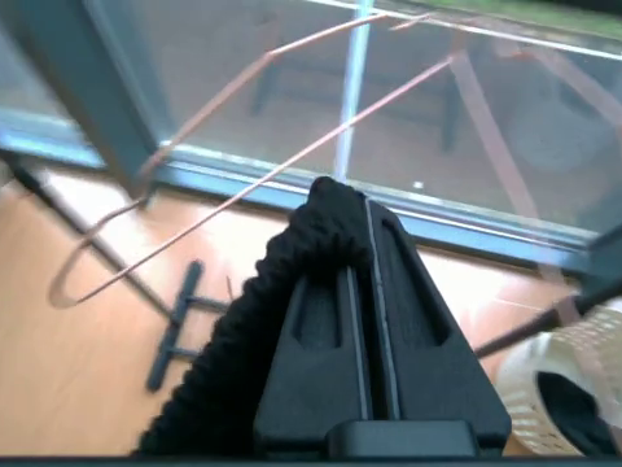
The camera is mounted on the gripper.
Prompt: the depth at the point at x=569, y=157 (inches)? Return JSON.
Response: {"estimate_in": 39.1}

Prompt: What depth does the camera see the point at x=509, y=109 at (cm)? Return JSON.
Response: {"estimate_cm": 90.7}

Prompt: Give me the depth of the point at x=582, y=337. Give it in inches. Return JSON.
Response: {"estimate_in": 44.5}

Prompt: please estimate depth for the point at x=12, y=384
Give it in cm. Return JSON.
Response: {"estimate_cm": 118.3}

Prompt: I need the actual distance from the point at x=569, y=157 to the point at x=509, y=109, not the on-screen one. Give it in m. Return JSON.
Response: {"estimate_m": 0.229}

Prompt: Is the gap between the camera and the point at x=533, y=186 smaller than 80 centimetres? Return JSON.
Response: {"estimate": false}

